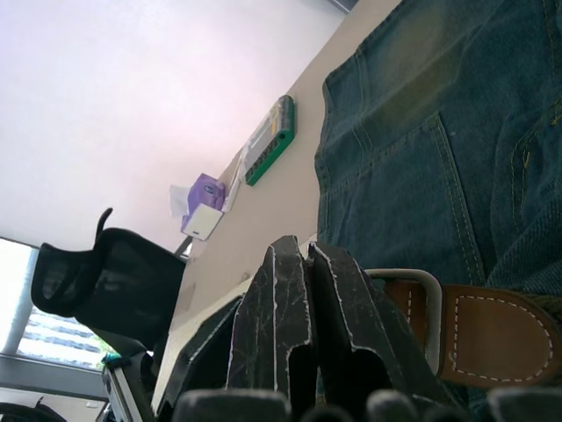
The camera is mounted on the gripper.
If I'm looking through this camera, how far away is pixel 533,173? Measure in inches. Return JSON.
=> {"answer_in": 7.2}
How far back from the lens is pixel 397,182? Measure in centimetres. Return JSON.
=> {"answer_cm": 28.5}
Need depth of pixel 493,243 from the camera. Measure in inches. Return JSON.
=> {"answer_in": 7.5}
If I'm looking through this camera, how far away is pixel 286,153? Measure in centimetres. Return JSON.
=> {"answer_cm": 55.3}
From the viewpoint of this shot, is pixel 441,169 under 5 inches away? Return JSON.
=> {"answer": false}
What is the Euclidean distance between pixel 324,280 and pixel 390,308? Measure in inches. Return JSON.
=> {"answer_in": 0.6}
